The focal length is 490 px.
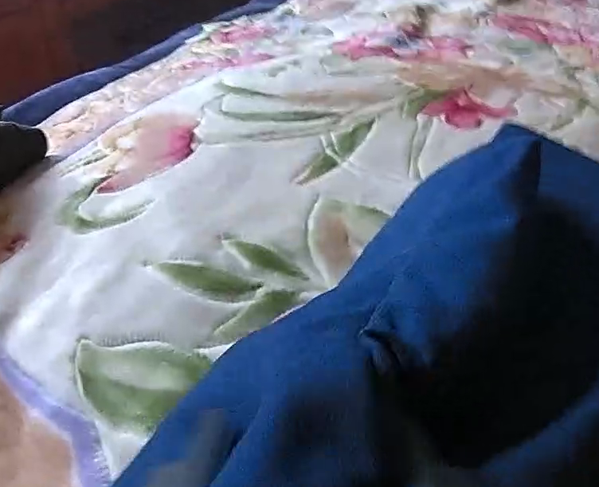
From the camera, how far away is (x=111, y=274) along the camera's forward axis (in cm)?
34.2

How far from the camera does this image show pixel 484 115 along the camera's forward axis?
1.632ft

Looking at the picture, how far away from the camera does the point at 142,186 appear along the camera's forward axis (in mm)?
441

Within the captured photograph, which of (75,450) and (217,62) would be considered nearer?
(75,450)

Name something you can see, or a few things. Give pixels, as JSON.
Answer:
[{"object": "blue garment", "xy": [552, 395]}]

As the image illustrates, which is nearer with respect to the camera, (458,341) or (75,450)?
(458,341)

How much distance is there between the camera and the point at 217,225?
37.7 cm

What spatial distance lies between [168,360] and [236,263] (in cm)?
8.9

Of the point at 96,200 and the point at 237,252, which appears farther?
the point at 96,200

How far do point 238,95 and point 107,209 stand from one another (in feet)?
0.831

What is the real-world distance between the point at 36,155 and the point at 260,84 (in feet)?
0.954

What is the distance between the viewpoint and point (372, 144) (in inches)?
18.21

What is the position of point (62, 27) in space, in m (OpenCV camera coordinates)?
(-0.556, -0.527, 1.026)

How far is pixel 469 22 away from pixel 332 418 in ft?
3.018

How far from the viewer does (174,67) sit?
74.2cm

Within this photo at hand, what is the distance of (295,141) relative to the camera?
481 mm

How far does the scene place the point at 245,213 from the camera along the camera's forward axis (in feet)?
1.273

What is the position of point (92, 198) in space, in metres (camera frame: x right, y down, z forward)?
(-0.190, -0.044, 0.436)
